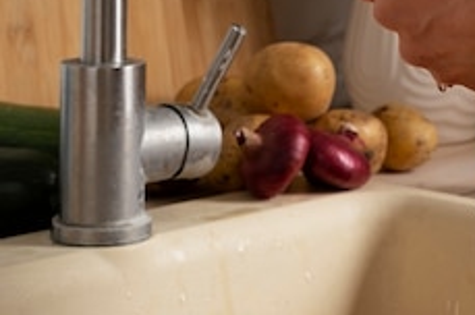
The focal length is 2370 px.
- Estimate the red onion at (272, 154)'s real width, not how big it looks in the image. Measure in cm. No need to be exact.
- about 5 centimetres
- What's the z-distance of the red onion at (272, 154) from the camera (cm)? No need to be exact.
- about 143 centimetres
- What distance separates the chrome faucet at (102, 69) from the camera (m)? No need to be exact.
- about 1.31 metres
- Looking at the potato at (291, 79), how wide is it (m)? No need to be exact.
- about 0.06 metres
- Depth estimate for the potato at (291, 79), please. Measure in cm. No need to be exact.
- about 149 centimetres
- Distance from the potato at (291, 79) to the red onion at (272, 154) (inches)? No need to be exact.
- about 3 inches
